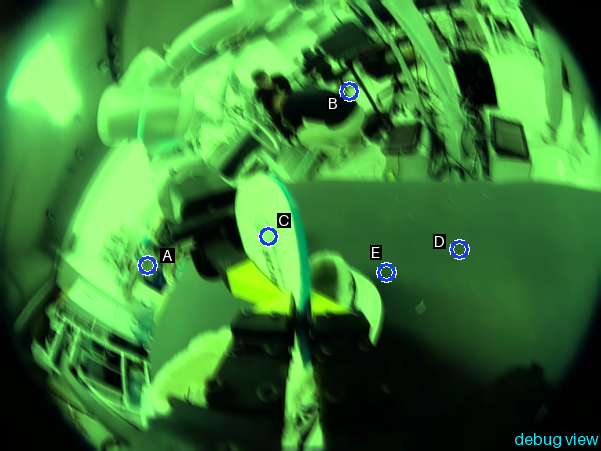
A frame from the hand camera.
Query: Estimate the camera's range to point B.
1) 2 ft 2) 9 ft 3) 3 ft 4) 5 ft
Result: 2) 9 ft
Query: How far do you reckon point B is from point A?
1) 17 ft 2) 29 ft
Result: 1) 17 ft
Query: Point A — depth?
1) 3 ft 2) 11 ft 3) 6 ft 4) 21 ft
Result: 2) 11 ft
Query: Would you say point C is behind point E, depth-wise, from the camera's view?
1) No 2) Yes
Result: 1) No
